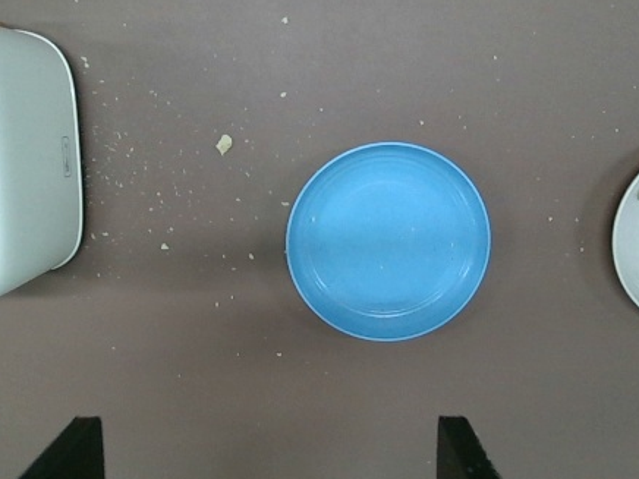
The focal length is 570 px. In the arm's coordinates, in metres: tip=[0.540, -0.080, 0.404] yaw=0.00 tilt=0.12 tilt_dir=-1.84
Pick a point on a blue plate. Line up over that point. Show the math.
Blue plate: at (389, 239)
Spot straight below the gripper: (310, 195)
Offset right in the picture ~ 0.078 m
Offset up in the picture ~ -0.047 m
Picture right, in the arm's axes = (cos(yaw), sin(yaw)) = (cos(0.00), sin(0.00)) = (1.000, 0.000)
Picture up, in the arm's axes = (-sin(yaw), cos(yaw)) = (0.000, 1.000)
Move = offset right * picture right + offset up * picture up = 0.078 * (1.000, 0.000) + (-0.047) * (0.000, 1.000) = (0.078, -0.047) m
Target = tip + move = (0.540, -0.080) + (0.078, -0.047) = (0.618, -0.127) m
Length of the move = sqrt(0.078**2 + (-0.047)**2) = 0.091 m
Lined up already (within 0.02 m)? 0.091 >= 0.02, so no
